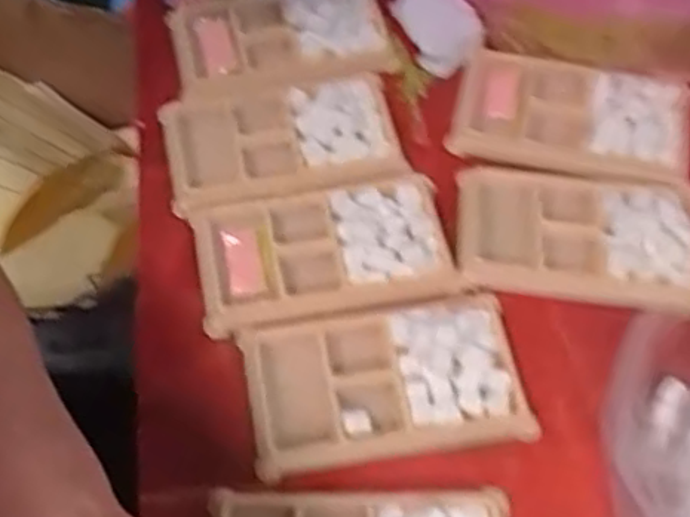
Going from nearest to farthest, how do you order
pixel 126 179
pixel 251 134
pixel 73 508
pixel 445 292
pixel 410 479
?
pixel 73 508 < pixel 410 479 < pixel 445 292 < pixel 251 134 < pixel 126 179

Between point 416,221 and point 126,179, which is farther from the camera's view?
point 126,179

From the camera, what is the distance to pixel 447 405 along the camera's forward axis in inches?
16.61

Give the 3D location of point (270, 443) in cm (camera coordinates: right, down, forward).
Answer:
(-3.6, 9.0, 40.6)

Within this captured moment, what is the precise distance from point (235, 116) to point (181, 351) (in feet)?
0.489

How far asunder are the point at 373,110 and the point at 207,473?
0.785 ft

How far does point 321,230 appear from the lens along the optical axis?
47.5 centimetres

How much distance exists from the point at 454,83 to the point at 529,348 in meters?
0.184

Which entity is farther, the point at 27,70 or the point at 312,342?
the point at 27,70

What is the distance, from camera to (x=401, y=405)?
16.52 inches

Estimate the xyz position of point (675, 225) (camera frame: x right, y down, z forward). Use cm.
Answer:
(18.0, -1.8, 47.3)

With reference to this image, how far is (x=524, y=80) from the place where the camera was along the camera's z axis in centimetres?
53.4

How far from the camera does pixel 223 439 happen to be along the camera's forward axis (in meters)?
0.423

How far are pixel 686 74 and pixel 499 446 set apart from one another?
0.894 feet

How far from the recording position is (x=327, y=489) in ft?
1.332

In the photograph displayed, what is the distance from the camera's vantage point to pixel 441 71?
54.4cm

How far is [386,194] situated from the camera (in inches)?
19.21

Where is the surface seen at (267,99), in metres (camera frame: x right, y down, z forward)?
(-0.048, -0.098, 0.523)

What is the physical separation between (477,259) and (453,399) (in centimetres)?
8.5

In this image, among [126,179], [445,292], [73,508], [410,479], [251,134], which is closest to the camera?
[73,508]

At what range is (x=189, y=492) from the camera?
410mm

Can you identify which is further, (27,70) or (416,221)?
(27,70)

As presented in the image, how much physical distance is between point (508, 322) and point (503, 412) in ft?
0.190
